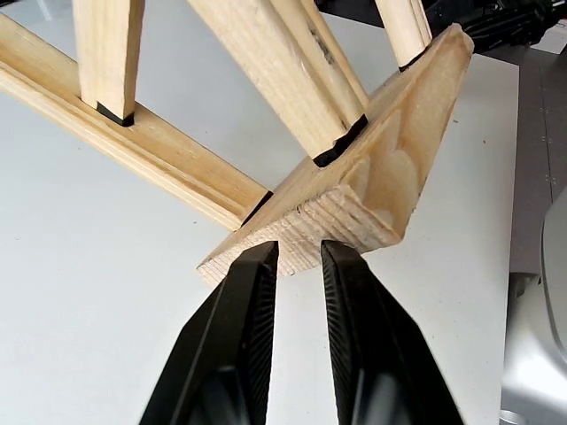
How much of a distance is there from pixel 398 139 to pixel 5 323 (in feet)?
0.80

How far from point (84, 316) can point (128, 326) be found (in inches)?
1.16

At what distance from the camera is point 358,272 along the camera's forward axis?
0.232 feet

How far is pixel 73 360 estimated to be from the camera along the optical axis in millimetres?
154

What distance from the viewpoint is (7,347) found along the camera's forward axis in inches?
6.09

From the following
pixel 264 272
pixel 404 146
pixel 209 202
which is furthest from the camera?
pixel 209 202

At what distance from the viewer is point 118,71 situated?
120 millimetres

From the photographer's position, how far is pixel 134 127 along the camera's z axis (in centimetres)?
14.5

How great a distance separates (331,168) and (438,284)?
15.8 cm

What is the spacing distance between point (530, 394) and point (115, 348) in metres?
0.27

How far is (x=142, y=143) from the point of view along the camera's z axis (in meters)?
0.14

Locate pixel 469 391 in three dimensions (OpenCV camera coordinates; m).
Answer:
(0.108, 0.099, 0.164)

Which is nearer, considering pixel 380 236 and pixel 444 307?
pixel 380 236

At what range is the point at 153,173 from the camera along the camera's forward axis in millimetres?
147

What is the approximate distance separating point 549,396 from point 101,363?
0.28 metres

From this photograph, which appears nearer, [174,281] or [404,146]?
[404,146]

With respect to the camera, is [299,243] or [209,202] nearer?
[299,243]

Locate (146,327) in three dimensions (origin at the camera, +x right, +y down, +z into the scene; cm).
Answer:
(-9.2, 6.1, 17.0)

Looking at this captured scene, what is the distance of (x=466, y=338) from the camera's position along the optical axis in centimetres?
18.4

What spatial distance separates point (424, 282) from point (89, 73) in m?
0.24

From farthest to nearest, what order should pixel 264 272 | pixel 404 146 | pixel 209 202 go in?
pixel 209 202 → pixel 404 146 → pixel 264 272

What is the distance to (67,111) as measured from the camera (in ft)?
0.44

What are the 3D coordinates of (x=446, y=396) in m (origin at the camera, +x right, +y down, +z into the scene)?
(0.031, 0.033, 0.054)
